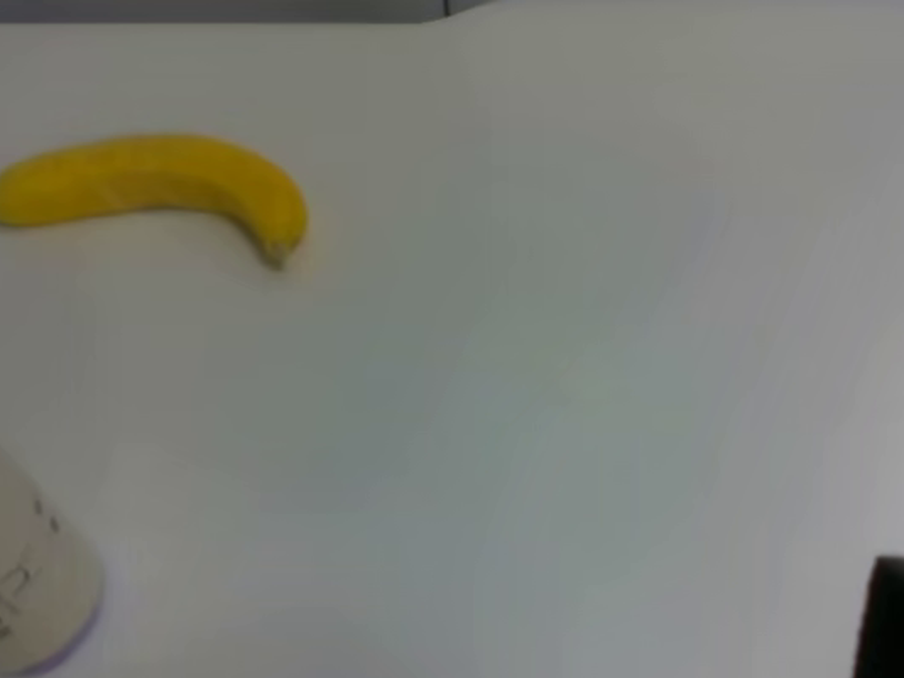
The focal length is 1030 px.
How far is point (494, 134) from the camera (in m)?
0.548
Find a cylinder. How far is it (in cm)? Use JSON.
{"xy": [2, 567], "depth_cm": 34.1}
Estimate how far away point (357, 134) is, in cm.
55.4
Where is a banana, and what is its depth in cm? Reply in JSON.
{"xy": [154, 178], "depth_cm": 51.8}
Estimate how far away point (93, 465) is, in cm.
44.4
